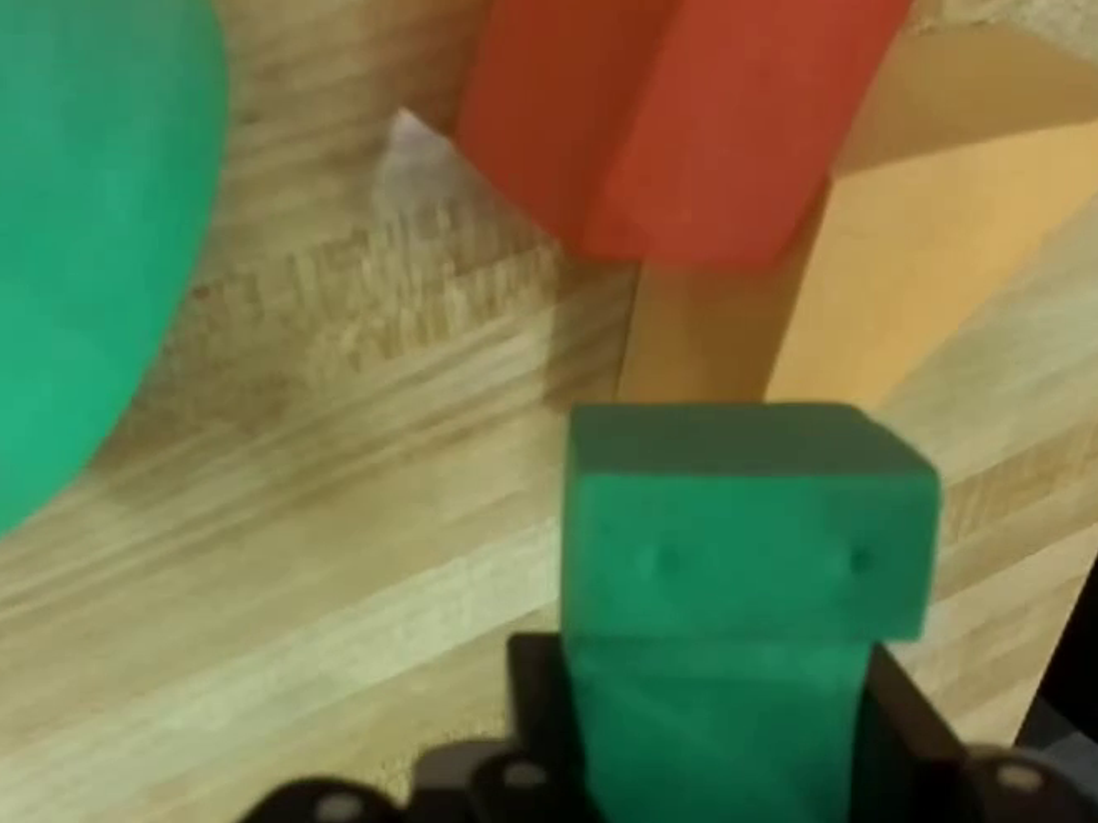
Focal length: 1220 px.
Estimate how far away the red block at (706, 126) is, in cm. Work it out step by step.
Physical size ≈ 5.4 cm
Opposite edges: (450, 126), (850, 126)
Apparent size = 850 − 450 = 400 px
Depth = focal length × physical size / apparent size = 1220 × 5.4 / 400 = 16.5 cm
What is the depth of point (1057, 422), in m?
0.319
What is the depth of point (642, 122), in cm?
14.8
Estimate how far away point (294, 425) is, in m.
0.198
